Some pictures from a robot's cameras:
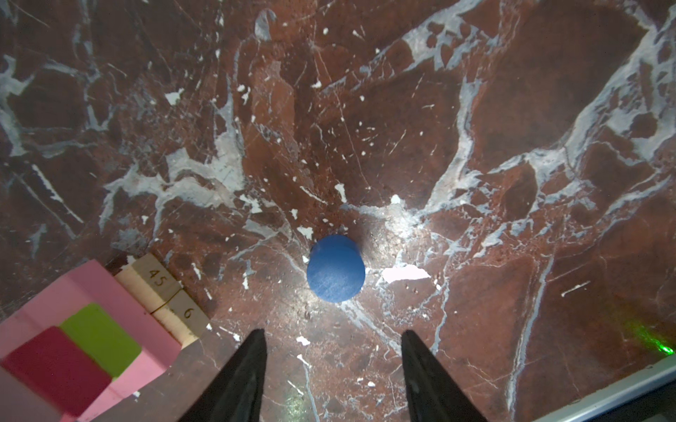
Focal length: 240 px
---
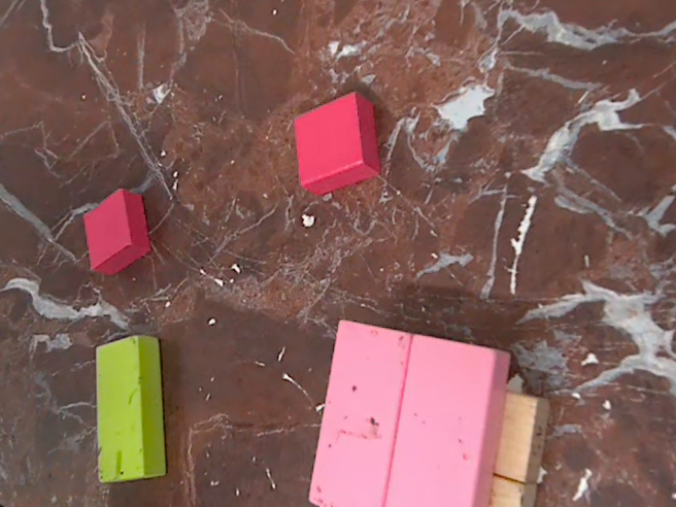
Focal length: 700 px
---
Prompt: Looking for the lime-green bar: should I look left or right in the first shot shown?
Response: left

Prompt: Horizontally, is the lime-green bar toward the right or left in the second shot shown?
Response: left

